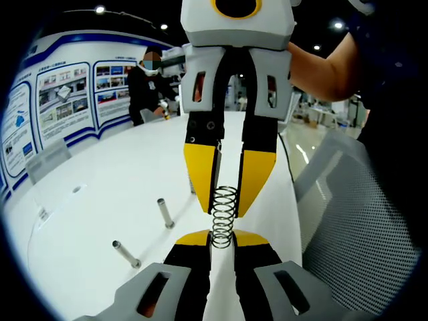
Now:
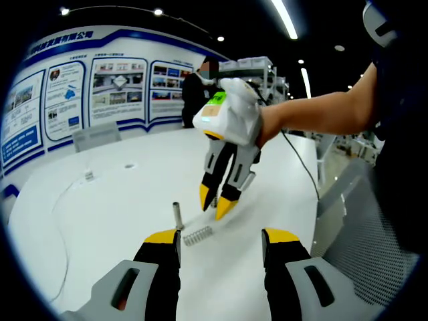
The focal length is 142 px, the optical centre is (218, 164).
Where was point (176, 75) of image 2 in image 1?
[119, 73]
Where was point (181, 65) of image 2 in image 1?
[124, 60]
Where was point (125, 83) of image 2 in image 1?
[69, 93]
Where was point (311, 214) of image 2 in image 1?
[290, 204]
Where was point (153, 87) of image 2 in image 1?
[97, 90]
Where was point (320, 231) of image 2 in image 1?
[305, 219]
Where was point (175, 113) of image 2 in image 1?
[123, 112]
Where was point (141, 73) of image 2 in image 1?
[84, 78]
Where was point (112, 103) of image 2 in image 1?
[59, 118]
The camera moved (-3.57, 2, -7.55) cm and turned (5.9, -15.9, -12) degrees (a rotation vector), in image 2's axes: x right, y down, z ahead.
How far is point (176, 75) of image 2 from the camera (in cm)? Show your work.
Same point in image 1: (119, 73)
Lens distortion: too large to triangulate
Estimated depth ~ 211.3 cm
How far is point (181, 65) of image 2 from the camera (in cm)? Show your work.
Same point in image 1: (124, 60)
Lens distortion: too large to triangulate
Estimated depth ~ 209.5 cm
